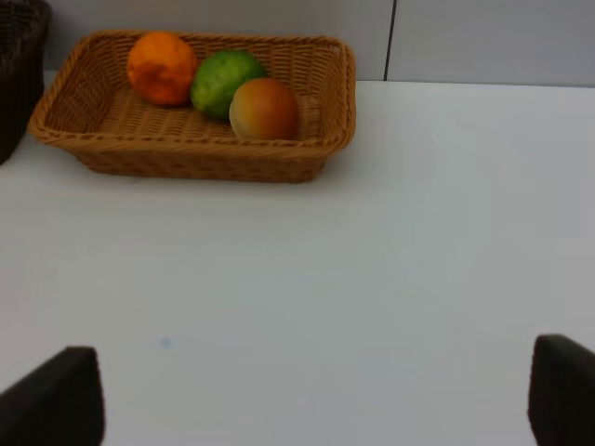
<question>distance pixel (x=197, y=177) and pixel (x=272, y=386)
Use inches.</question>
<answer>9.3 in</answer>
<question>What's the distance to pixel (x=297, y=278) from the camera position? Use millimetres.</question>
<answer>477 mm</answer>
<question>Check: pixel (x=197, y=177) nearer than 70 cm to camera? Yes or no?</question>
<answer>yes</answer>
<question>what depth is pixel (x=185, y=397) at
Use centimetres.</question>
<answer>40.3 cm</answer>
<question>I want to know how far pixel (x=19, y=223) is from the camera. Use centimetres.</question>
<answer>52.1 cm</answer>
